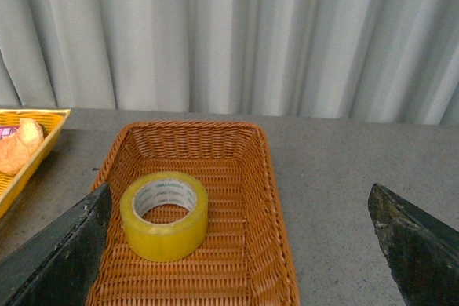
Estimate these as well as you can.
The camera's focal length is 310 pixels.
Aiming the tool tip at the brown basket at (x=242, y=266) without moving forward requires 32mm to the right and 271mm down.
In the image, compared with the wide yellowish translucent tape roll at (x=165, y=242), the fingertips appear higher.
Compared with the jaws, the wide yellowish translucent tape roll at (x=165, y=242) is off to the left.
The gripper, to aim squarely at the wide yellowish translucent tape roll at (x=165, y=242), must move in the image down.
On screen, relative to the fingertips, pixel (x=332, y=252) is lower.
